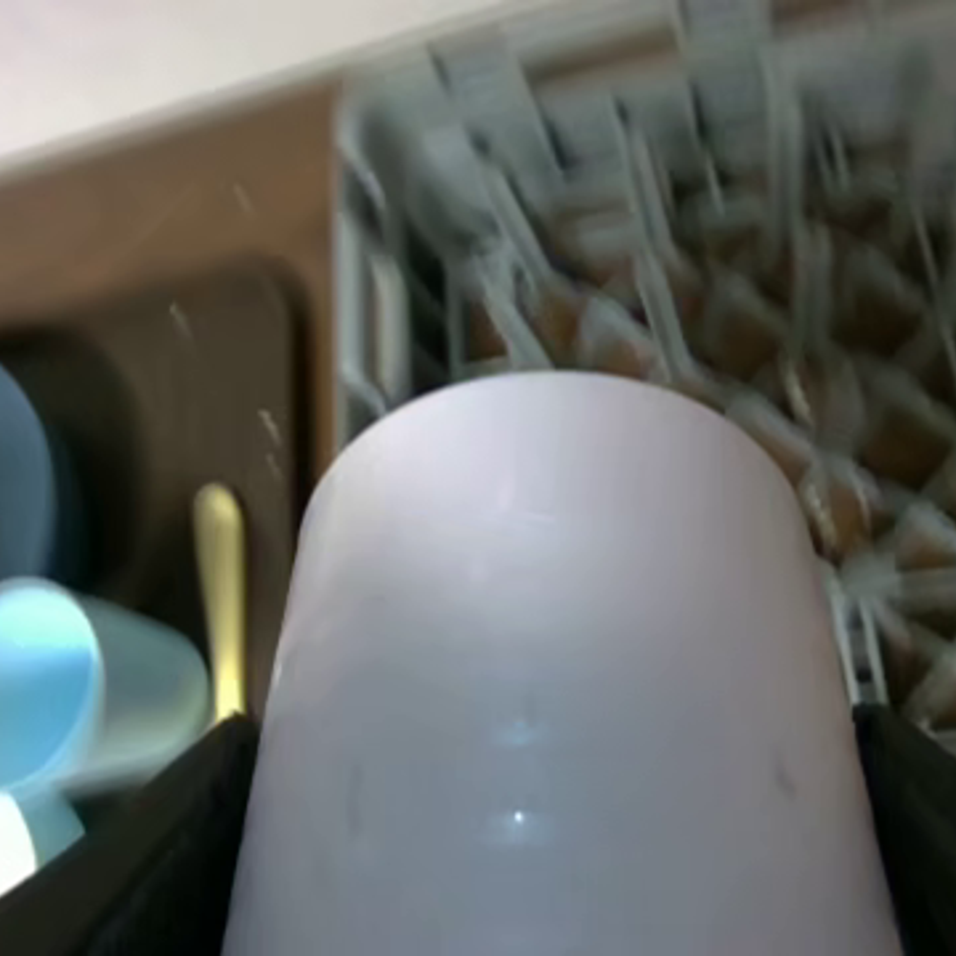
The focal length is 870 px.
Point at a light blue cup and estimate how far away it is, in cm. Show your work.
Pixel: (27, 739)
Edge pixels: (62, 786), (69, 593)
Apparent span = sqrt((69 - 62)^2 + (786 - 593)^2) = 193 px
Real span ≈ 7.0 cm
Distance = focal length * real span / apparent span = 870 * 7.0 / 193 = 31.6 cm
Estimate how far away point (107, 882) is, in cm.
6.1
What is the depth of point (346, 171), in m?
0.326
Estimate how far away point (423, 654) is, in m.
0.075
